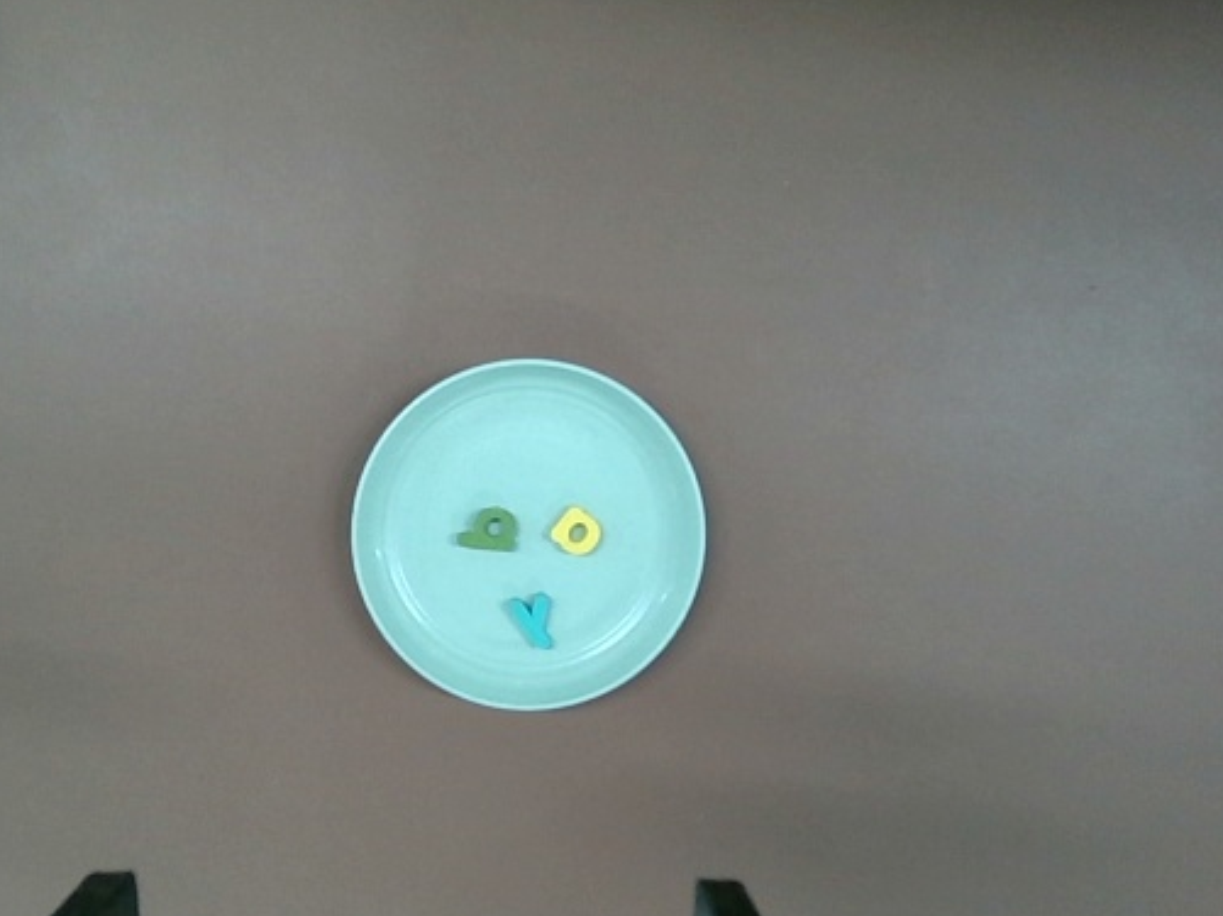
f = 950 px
Prompt: What's the depth to the blue plate seen at (x=548, y=624)?
Options: 35 centimeters | 22 centimeters | 88 centimeters | 56 centimeters
Response: 56 centimeters

Prompt: Could a parallel gripper set to 40 centimeters close around the blue plate seen at (x=548, y=624)?
Options: No | Yes
Response: Yes

